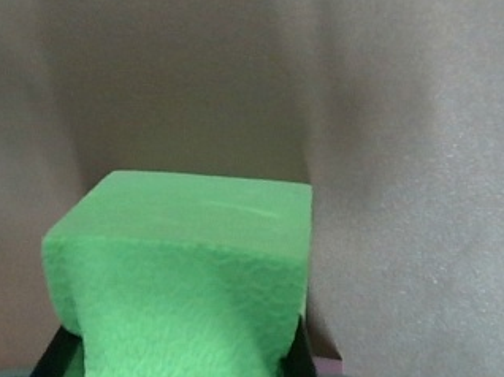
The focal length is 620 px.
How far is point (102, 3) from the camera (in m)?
0.176
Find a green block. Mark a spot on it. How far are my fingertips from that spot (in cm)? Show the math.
Where the fingertips would meet: pixel (185, 364), depth ≈ 16.4 cm
Green block: pixel (178, 271), depth ≈ 13.1 cm
Ahead = object depth - fingertip depth = 13.1 - 16.4 = -3.3 cm
Right of the fingertips ≈ 0.1 cm
Down from the fingertips ≈ -3.2 cm
Total distance = √(ahead² + right² + down²) = √((-3.3)² + 0.1² + (-3.2)²) = 4.6 cm
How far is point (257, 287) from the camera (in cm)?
13.0
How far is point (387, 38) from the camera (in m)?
0.164
